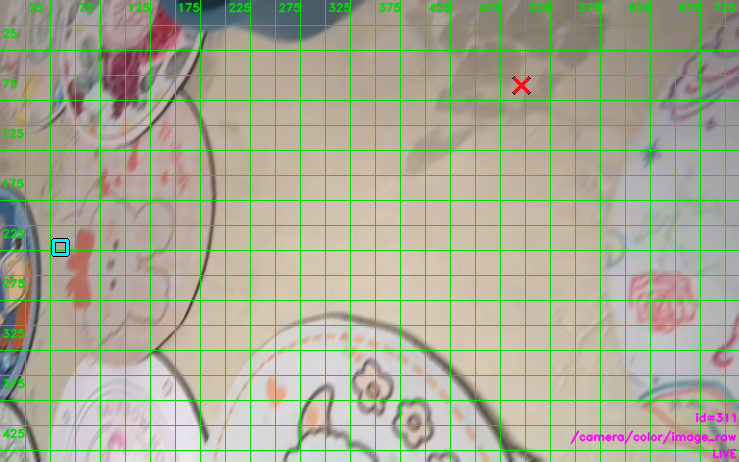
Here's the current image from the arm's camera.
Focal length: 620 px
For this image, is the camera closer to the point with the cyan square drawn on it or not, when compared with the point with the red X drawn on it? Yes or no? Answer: no
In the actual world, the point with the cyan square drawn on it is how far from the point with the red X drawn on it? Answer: 35.7 centimetres
